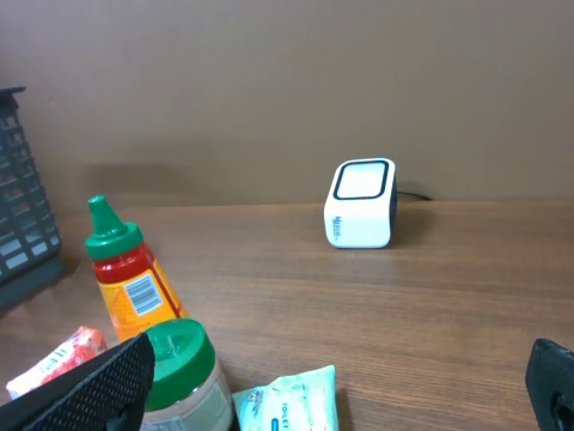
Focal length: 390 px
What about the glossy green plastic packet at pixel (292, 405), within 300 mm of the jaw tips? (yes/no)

yes

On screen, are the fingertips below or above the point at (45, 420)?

above

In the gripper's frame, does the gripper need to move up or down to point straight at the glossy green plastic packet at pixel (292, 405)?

down

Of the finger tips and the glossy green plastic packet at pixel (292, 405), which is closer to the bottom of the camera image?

the glossy green plastic packet at pixel (292, 405)

